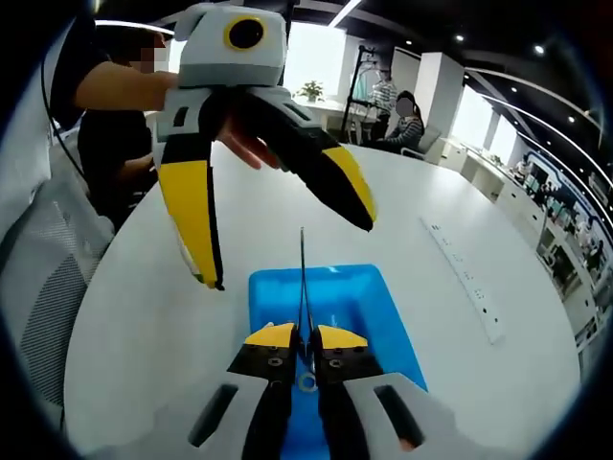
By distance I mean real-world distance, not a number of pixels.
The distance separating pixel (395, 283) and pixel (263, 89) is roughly 25.7 cm.
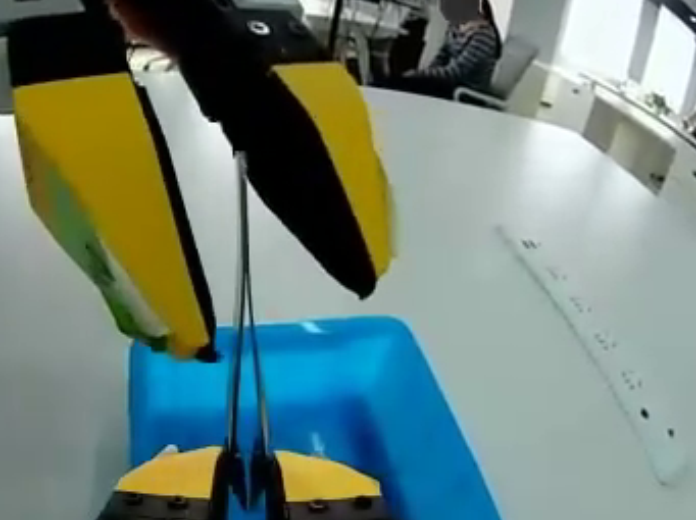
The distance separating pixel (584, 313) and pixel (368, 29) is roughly 209.9 cm.
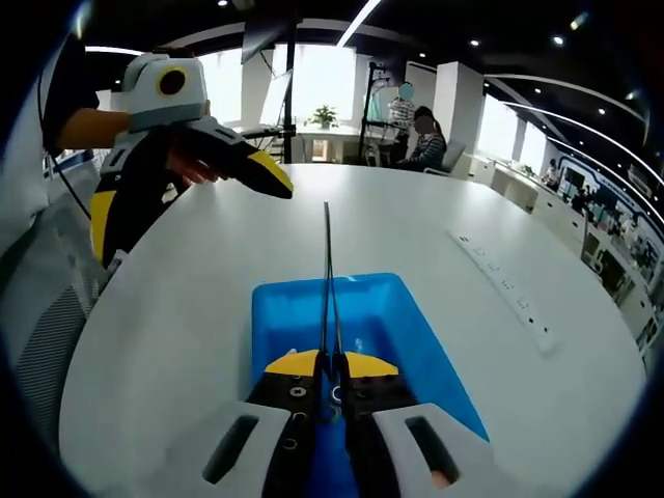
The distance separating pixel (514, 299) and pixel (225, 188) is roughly 62.8 cm.
